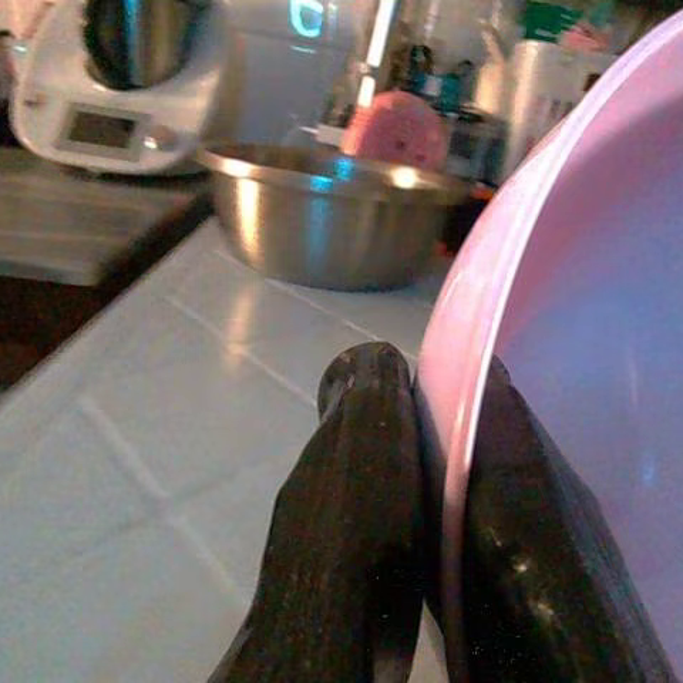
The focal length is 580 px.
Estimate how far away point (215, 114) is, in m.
0.856
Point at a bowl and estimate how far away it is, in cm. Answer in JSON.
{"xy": [268, 202], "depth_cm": 48.9}
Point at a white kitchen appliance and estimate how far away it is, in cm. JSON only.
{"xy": [133, 107], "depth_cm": 83.8}
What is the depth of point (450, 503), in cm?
6.3
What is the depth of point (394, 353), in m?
0.089
